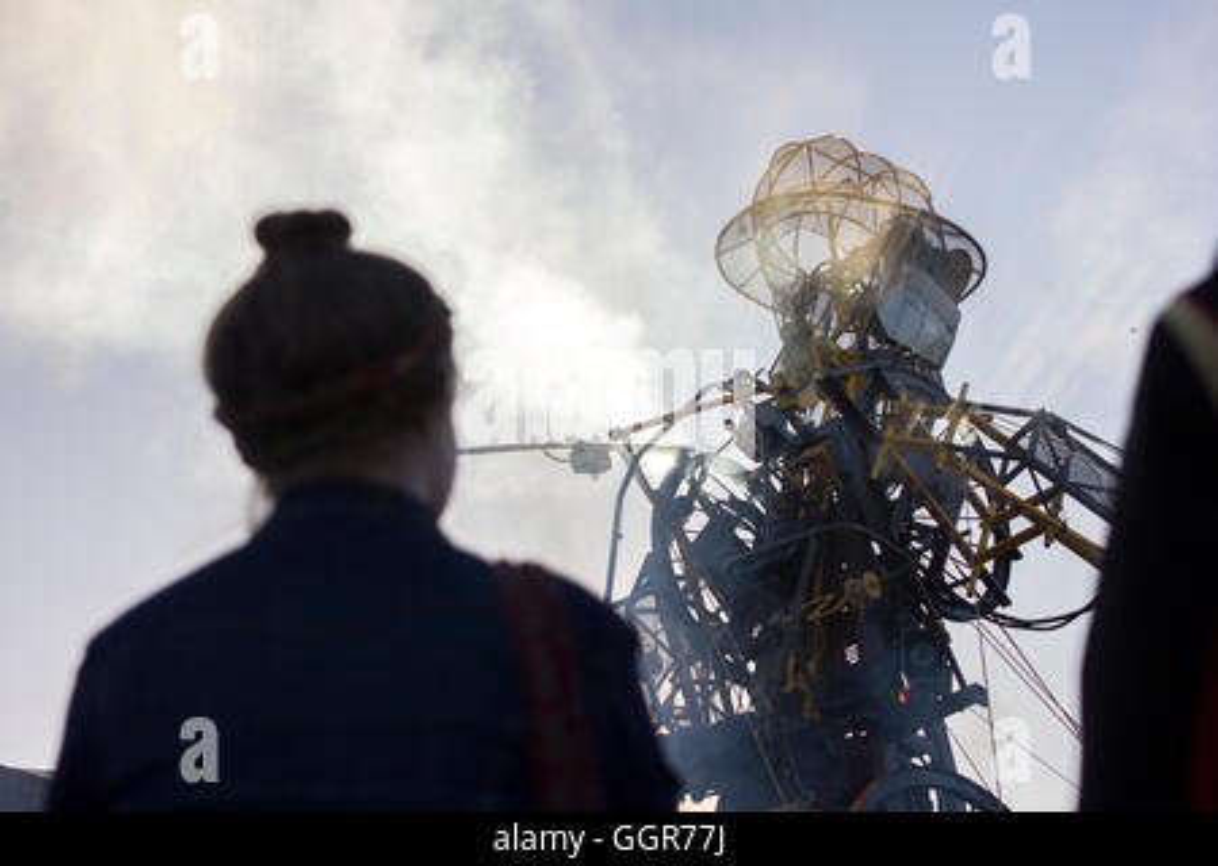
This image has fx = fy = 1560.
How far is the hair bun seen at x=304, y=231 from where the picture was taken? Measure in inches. Approx. 51.3 in.
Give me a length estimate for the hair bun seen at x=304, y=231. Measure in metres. Approx. 0.079 m.
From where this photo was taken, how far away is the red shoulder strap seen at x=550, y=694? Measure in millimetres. Approx. 1052 mm.
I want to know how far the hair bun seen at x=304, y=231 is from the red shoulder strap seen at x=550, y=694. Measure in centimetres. Approx. 47.6 cm.
